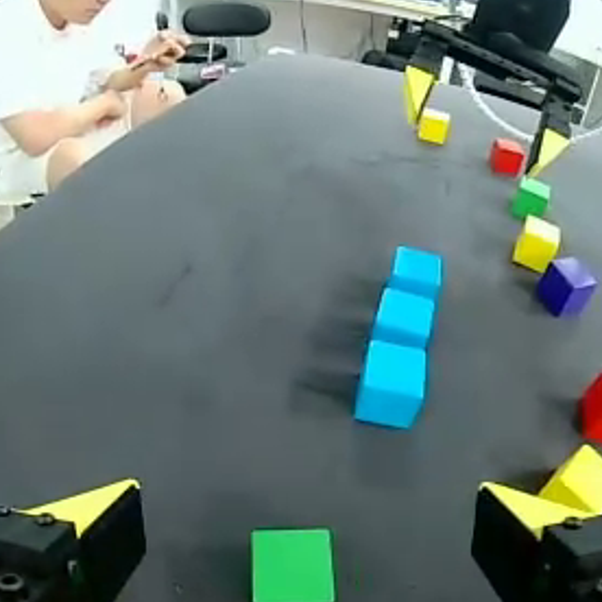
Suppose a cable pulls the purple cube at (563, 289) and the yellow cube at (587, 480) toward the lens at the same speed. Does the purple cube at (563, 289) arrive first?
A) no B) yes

A) no

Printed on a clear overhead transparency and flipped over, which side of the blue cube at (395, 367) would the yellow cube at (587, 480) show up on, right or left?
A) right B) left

B) left

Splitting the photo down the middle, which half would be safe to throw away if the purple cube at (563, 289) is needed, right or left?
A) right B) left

B) left

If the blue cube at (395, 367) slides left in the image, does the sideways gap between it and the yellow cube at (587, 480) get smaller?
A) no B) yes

A) no

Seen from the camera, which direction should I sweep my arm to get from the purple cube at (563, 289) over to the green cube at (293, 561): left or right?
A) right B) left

B) left

